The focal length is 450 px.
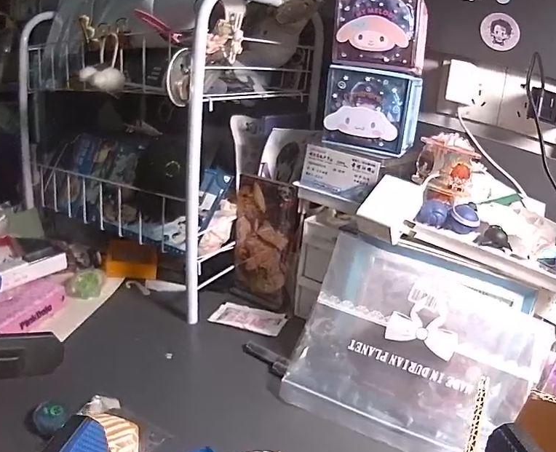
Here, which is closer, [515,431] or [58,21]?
[515,431]

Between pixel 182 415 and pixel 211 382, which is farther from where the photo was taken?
pixel 211 382

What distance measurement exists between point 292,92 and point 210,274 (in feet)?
0.887

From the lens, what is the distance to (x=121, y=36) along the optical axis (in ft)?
1.486

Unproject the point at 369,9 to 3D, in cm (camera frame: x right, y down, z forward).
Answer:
(9.1, -22.9, 42.3)

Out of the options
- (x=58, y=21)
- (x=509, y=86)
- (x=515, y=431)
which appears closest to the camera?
(x=515, y=431)

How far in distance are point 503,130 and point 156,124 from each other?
0.467 m

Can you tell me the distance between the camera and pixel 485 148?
0.527m

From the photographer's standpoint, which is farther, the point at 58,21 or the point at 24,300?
the point at 58,21

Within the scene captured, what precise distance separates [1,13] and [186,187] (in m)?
0.650

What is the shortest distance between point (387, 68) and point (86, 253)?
1.505ft

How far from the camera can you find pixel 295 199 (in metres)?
0.507

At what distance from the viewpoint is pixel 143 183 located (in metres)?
0.510

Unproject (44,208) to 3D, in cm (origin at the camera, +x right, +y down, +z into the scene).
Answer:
(-37.0, -3.9, 64.7)

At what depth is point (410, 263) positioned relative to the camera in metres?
0.413

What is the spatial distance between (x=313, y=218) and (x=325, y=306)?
0.388ft

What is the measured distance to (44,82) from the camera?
56.0 cm

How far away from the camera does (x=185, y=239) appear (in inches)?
18.47

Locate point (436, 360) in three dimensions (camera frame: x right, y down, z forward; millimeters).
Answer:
(144, 119, 376)

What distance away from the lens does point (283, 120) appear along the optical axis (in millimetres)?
568

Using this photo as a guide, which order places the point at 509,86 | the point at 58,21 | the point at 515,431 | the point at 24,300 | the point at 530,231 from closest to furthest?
the point at 515,431, the point at 530,231, the point at 24,300, the point at 509,86, the point at 58,21

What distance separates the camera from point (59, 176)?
0.609 meters

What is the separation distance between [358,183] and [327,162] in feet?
0.140
